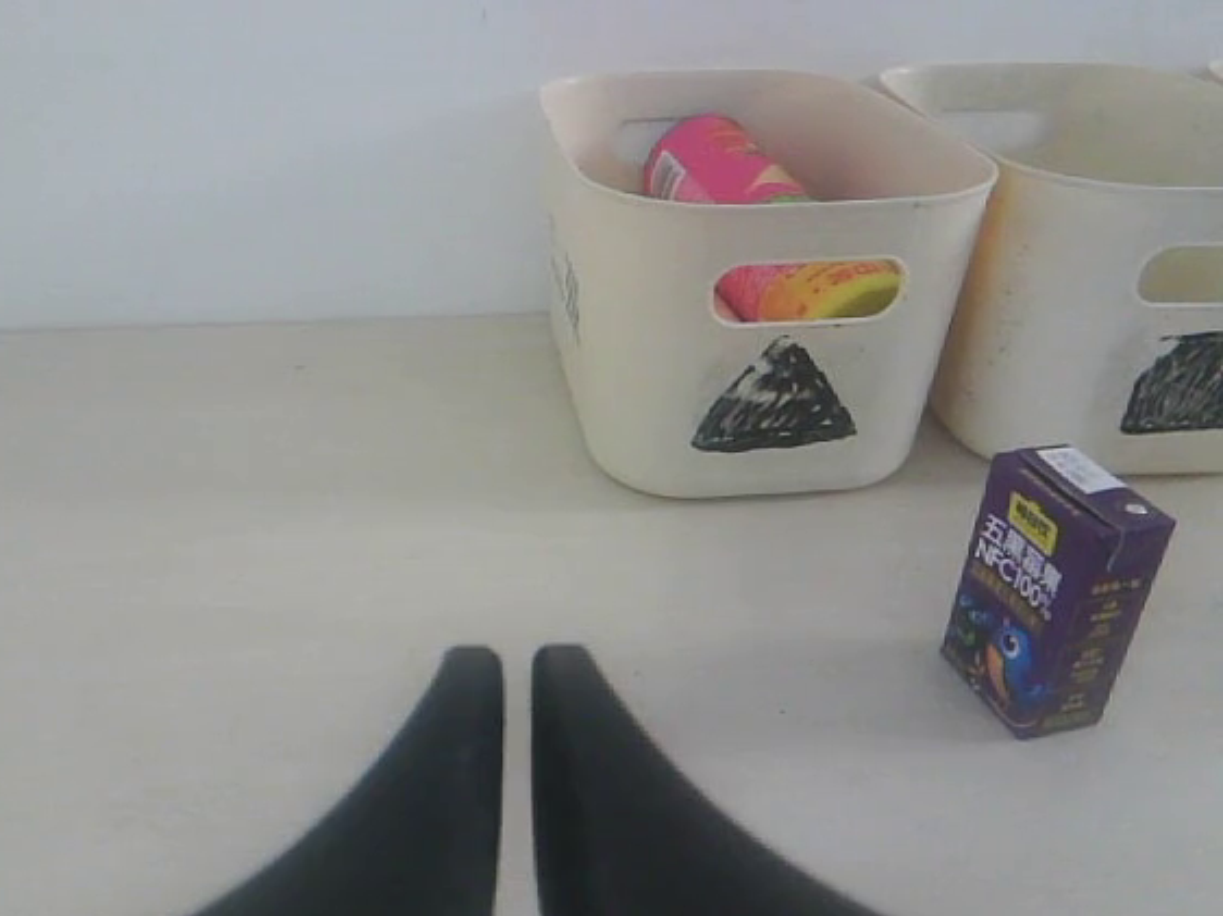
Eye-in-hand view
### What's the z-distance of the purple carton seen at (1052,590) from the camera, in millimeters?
345

